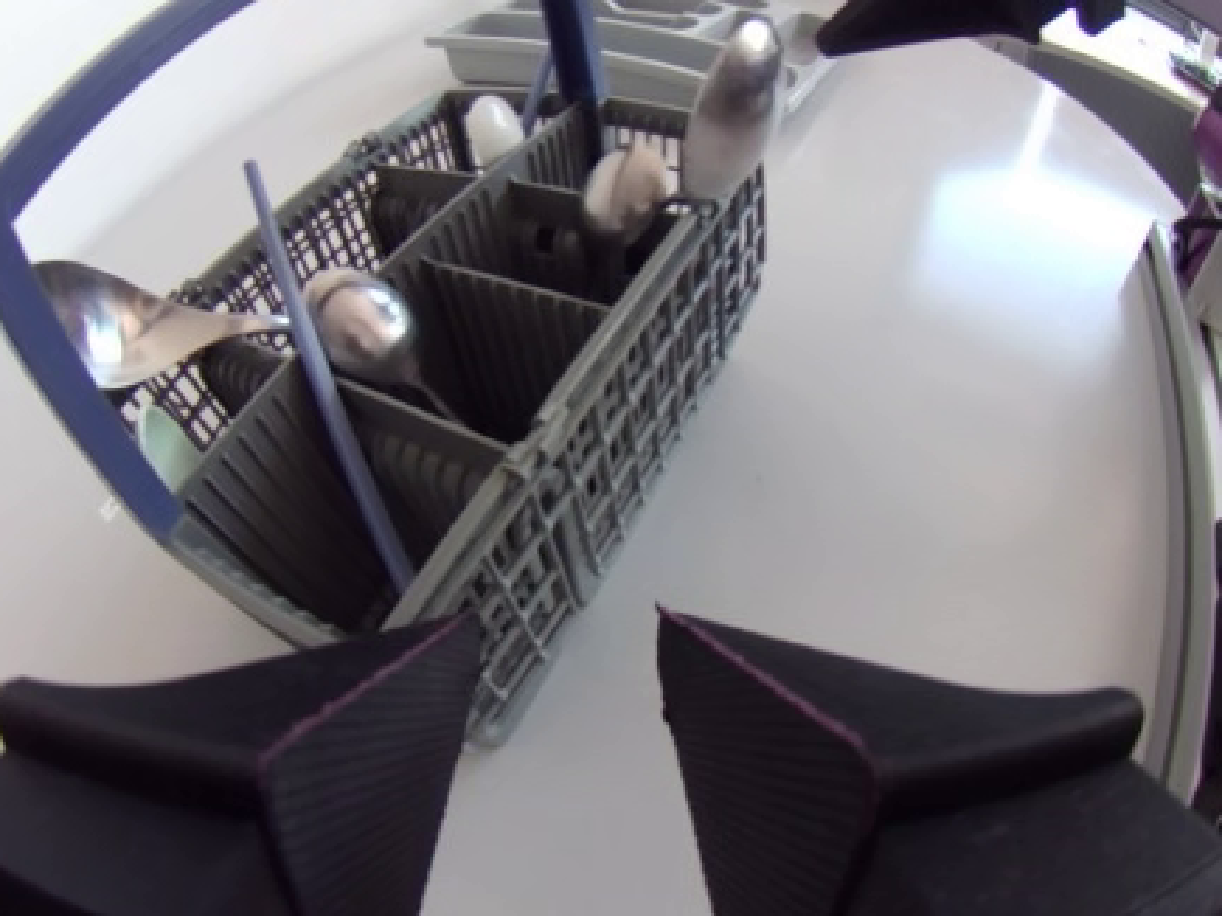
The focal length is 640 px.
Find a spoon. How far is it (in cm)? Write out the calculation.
Pixel: (363, 318)
Edges: (340, 370), (417, 335)
Size in pixels = sqrt((417 - 340)**2 + (370 - 335)**2) = 85 px
Physical size ~ 2.4 cm
Distance from the camera = focal length * physical size / size in pixels = 640 * 2.4 / 85 = 18.1 cm
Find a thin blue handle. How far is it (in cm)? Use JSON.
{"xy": [316, 363], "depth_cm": 16.1}
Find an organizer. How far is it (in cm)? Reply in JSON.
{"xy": [582, 394], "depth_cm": 15.6}
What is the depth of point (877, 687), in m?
0.060
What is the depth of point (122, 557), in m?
0.272
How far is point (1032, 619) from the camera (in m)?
0.202
